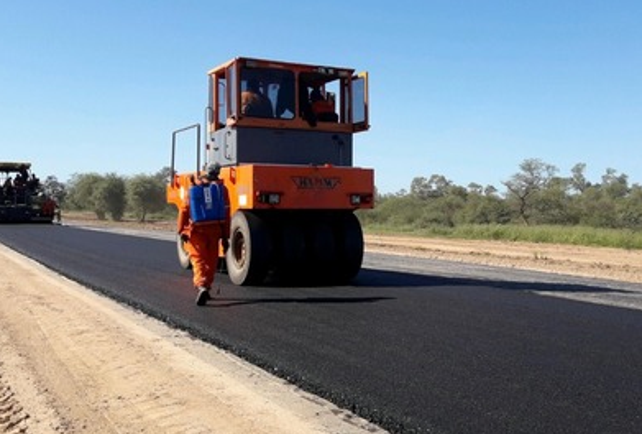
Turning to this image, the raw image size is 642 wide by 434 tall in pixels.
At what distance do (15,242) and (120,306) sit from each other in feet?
45.7

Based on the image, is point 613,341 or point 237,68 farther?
point 237,68

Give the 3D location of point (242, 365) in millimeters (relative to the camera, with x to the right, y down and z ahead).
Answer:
(-579, 1100, 5483)

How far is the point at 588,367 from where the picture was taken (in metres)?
5.09

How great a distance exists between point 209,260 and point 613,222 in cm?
3582

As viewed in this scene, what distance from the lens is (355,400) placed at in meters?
4.45

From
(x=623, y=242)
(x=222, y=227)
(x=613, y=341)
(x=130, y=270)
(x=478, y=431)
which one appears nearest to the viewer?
(x=478, y=431)

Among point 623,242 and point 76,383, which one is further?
point 623,242

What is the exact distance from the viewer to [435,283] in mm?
10719

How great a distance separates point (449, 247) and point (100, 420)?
2212cm

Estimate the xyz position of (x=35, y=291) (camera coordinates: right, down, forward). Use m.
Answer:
(-3.73, 0.98, 9.93)

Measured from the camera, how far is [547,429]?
377cm

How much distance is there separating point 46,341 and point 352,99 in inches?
232

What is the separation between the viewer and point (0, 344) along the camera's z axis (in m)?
6.63

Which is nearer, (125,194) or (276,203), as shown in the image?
(276,203)

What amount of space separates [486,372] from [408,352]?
0.83 metres

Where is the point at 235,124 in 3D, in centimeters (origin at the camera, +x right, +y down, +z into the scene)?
(-116, -127, 1021)

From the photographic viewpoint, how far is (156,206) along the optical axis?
61.0 meters

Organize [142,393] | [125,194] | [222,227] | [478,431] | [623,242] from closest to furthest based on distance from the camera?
[478,431] → [142,393] → [222,227] → [623,242] → [125,194]

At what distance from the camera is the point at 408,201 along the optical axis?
5881 cm

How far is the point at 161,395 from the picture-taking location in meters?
4.78

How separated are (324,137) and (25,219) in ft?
90.8

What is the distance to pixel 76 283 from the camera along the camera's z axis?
35.2 ft
